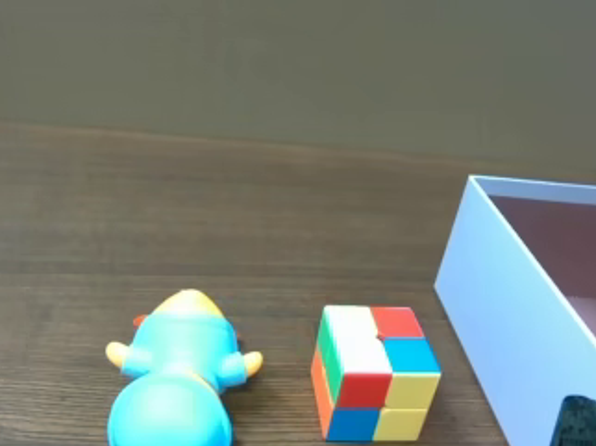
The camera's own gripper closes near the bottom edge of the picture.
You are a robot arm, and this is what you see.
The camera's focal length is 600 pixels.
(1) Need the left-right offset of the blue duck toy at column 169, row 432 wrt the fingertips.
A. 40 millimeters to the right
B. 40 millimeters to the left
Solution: B. 40 millimeters to the left
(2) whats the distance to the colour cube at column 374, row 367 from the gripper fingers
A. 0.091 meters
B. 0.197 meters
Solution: B. 0.197 meters
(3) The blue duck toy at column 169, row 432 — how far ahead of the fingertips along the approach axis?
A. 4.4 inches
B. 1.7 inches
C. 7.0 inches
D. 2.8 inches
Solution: A. 4.4 inches
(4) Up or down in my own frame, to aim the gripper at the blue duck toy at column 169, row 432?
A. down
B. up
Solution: A. down
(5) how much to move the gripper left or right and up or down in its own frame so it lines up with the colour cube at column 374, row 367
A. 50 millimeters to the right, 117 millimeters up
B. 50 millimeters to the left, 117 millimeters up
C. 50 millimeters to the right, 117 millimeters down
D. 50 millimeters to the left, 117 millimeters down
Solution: C. 50 millimeters to the right, 117 millimeters down
